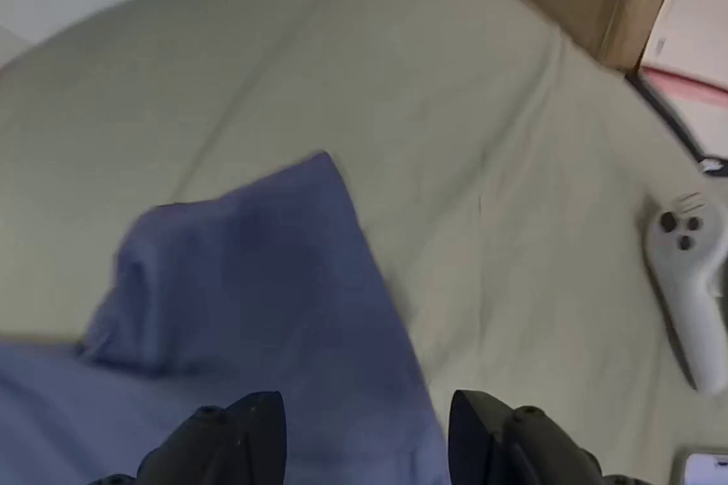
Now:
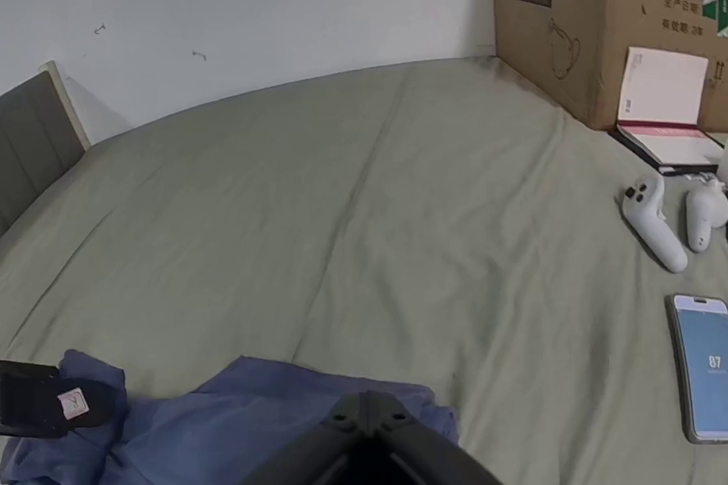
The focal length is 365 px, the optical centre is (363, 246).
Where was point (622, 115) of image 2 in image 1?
[650, 57]
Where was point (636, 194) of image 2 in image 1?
[679, 231]
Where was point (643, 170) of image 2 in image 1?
[684, 168]
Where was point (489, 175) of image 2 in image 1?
[417, 144]
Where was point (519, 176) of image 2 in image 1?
[472, 152]
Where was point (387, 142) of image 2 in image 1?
[269, 68]
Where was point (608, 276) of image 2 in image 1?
[591, 420]
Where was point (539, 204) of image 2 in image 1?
[499, 223]
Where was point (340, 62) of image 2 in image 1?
out of view
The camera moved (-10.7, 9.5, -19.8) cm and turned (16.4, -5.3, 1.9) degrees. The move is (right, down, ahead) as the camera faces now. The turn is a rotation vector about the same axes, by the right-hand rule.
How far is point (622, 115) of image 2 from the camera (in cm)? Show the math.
Match in image 1: (650, 57)
Lens distortion: too large to triangulate
Depth by eye ≈ 52.2 cm
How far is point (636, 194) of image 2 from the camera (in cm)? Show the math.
Match in image 1: (679, 231)
Lens distortion: too large to triangulate
Depth by eye ≈ 35.4 cm
